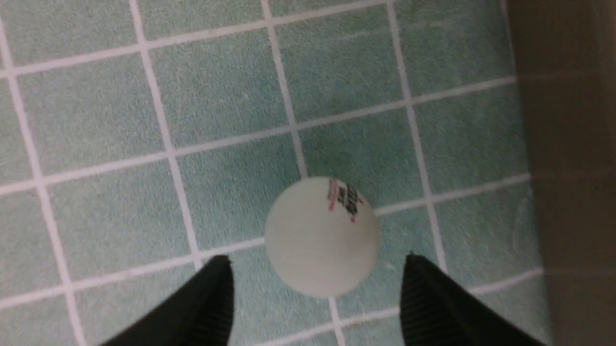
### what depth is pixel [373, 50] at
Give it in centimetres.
17 cm

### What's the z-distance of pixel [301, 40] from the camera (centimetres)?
17 cm

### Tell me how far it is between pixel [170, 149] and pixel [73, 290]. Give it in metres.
0.06 m

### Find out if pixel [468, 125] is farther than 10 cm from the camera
Yes

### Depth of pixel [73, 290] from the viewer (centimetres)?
16 cm

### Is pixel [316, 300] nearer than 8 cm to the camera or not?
No

